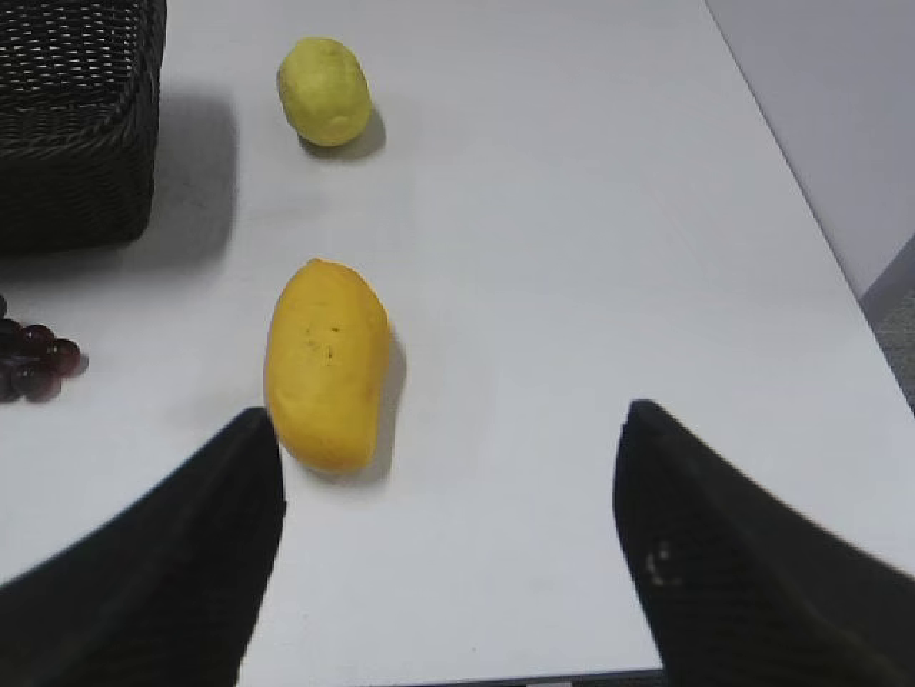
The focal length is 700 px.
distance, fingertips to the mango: 7.8 inches
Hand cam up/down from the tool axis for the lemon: up
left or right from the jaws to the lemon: left
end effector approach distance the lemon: 13.9 inches
